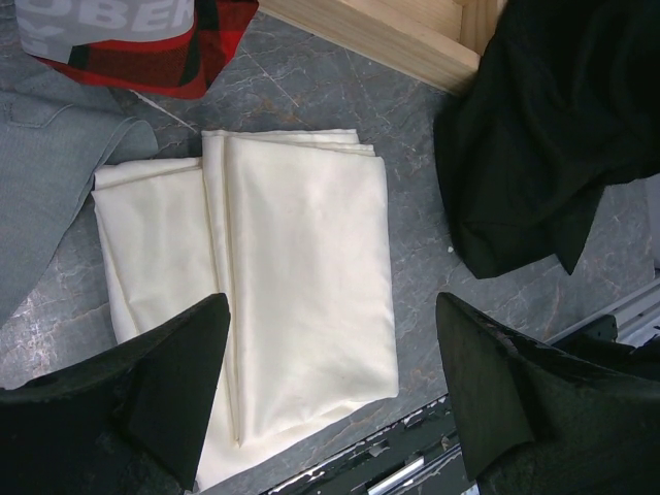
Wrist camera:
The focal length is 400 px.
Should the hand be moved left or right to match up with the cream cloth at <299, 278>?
Left, that's it.

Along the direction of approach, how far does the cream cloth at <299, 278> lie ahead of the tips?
That'd be 10.4cm.

